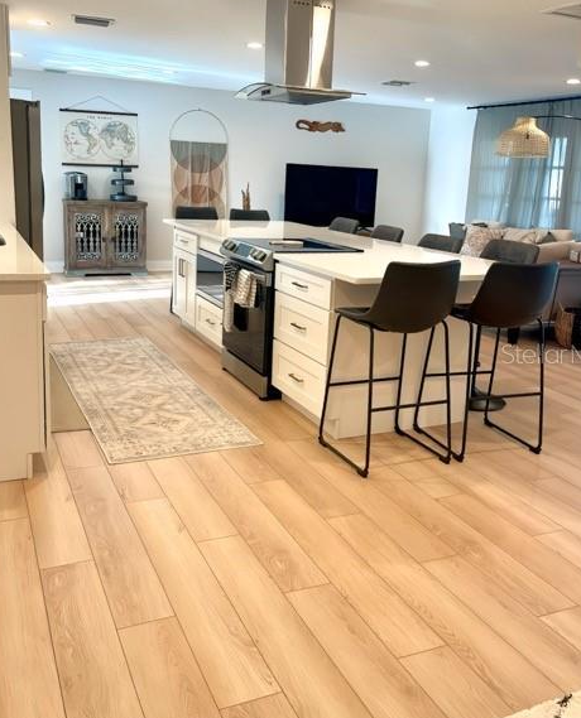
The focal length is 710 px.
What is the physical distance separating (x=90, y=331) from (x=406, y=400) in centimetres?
301

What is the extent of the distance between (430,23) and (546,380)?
2622 millimetres

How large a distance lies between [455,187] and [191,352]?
648 centimetres

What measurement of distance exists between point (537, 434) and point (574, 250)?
10.2 ft

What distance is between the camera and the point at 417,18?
4.80 metres

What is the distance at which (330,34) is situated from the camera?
4.67 m

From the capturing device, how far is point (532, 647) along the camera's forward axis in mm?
2096

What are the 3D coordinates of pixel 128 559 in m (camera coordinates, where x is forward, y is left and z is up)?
(2.46, 0.56, -0.69)

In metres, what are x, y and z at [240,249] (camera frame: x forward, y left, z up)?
(4.35, 0.31, 0.67)

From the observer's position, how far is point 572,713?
182 cm

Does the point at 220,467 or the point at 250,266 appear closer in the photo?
the point at 220,467

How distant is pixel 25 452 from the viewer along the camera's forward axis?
9.84ft

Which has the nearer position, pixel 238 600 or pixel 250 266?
pixel 238 600

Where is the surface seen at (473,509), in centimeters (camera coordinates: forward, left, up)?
(298, -76, -63)

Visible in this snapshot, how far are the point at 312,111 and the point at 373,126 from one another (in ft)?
3.40

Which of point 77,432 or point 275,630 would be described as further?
point 77,432

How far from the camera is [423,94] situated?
8711 millimetres

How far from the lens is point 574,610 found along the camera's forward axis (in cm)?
229

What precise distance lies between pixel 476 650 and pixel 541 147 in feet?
15.3

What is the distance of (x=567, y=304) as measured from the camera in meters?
6.24

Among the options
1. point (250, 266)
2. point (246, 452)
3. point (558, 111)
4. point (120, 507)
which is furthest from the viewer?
point (558, 111)

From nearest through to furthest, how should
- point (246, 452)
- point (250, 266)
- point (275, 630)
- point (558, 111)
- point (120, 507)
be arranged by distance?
point (275, 630) < point (120, 507) < point (246, 452) < point (250, 266) < point (558, 111)

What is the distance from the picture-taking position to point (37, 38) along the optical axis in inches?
249
